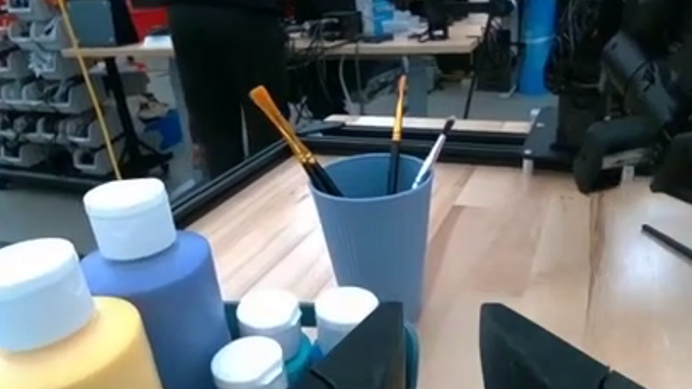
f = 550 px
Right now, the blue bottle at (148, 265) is 0.13 metres from the gripper tips.
